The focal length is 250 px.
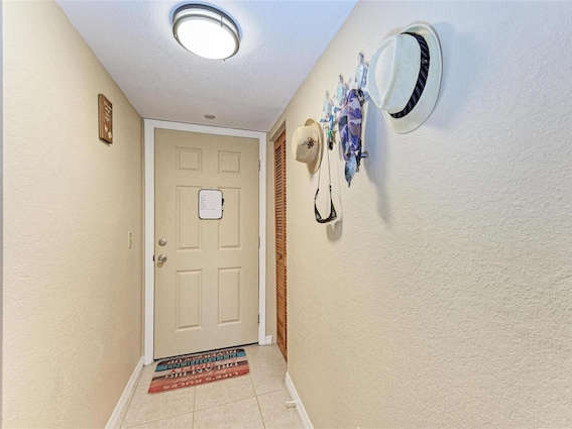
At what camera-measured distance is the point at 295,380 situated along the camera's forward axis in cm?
165

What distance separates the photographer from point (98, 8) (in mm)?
1028

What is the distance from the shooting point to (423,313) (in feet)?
2.15

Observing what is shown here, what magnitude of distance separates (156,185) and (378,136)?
1911 mm

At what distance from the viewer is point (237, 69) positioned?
54.7 inches

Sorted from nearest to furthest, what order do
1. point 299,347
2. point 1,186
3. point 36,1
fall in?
point 1,186, point 36,1, point 299,347

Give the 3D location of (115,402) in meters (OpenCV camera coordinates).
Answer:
(-1.00, 1.11, 1.55)

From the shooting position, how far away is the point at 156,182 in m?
2.15

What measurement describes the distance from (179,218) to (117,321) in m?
0.88

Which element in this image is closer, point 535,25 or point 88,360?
point 535,25

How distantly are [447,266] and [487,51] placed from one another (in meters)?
0.47

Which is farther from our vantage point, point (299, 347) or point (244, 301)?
point (244, 301)

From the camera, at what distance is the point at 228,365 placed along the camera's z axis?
6.78 ft

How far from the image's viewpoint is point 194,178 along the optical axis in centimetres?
222

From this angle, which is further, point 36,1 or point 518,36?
point 36,1

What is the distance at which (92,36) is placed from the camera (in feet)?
3.90

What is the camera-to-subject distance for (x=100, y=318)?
1369mm

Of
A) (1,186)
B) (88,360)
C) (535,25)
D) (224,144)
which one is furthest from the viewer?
(224,144)

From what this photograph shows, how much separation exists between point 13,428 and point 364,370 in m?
1.11

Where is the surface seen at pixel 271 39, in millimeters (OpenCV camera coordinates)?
(-60, -793, 1156)

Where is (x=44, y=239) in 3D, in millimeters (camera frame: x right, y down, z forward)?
(-862, 92, 951)

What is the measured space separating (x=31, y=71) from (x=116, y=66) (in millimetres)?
615

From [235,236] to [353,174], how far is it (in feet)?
5.25
